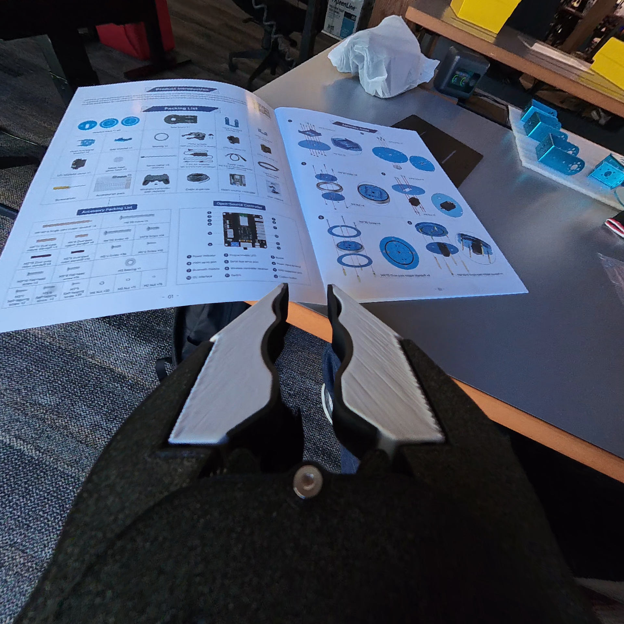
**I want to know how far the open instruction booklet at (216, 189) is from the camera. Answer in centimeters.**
Roughly 21.1 cm.

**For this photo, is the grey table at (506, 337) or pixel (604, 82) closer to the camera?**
I'd say the grey table at (506, 337).

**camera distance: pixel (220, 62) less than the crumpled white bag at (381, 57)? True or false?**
false

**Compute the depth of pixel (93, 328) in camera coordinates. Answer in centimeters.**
86.1 cm or so.

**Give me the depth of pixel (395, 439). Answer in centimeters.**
The camera is 6.3 cm from pixel (395, 439).

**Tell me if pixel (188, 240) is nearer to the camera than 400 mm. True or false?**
true

